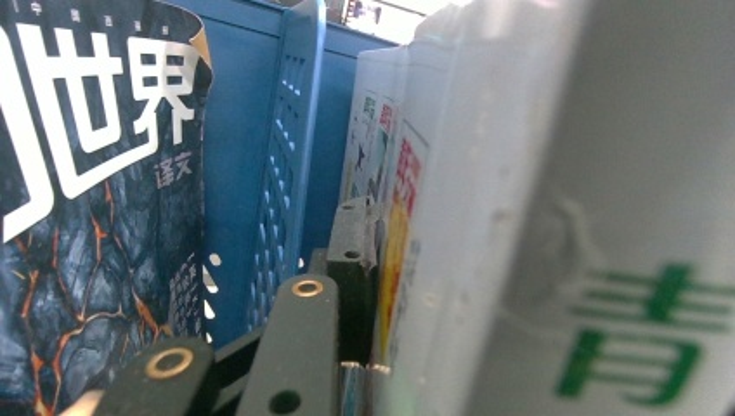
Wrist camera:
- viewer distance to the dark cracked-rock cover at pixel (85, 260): 0.101 m
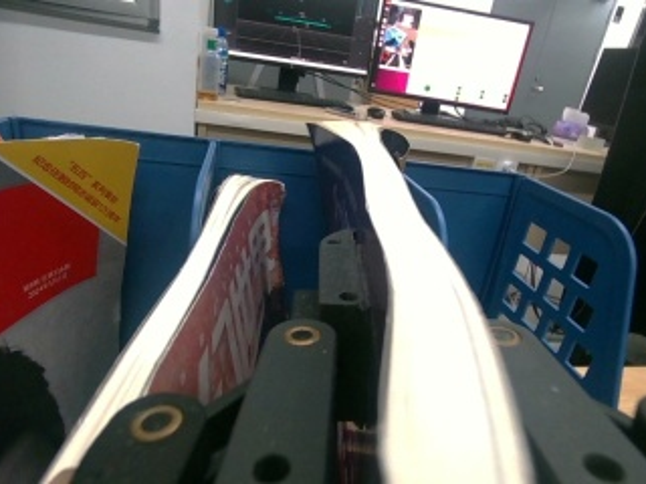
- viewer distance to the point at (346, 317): 0.081 m
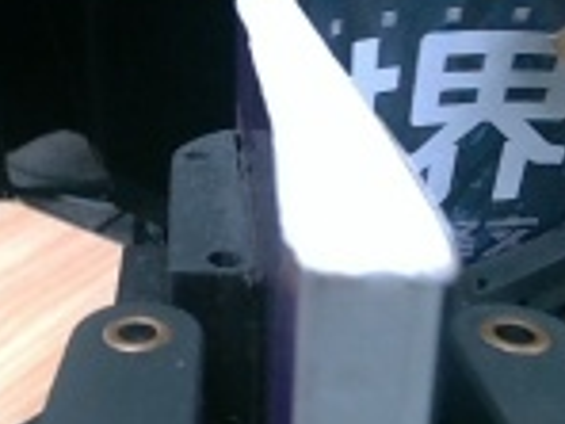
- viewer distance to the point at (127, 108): 1.607 m
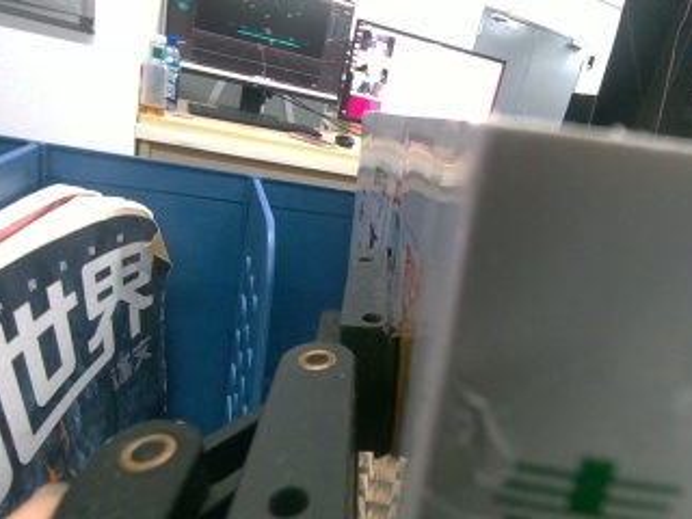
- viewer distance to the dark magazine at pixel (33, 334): 0.137 m
